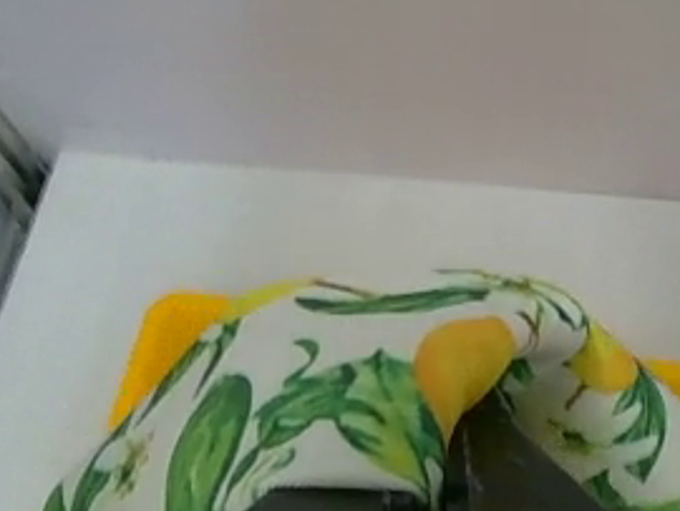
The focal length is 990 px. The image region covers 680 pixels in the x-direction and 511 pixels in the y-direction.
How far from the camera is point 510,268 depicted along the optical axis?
590 mm

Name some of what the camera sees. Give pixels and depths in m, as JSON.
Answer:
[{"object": "skirt", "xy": [326, 398], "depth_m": 0.105}]

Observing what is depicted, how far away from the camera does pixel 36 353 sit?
0.61 m

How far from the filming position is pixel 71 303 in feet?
2.06

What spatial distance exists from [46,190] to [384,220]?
8.96 inches

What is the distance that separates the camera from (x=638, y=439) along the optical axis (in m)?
0.13

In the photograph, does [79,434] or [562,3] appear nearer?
[562,3]

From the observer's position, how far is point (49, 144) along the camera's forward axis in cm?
68.1

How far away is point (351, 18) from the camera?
499mm

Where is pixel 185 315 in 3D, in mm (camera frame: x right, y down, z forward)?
(-83, 33, 549)

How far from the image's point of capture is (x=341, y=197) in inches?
24.85

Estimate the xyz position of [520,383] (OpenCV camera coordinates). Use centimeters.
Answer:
(2.3, 1.7, 12.5)

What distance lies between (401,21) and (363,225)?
162mm

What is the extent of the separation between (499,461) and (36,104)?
1.930ft

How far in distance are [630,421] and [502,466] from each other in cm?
4.2

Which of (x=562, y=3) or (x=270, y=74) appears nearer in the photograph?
(x=562, y=3)

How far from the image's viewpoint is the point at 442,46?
503 mm
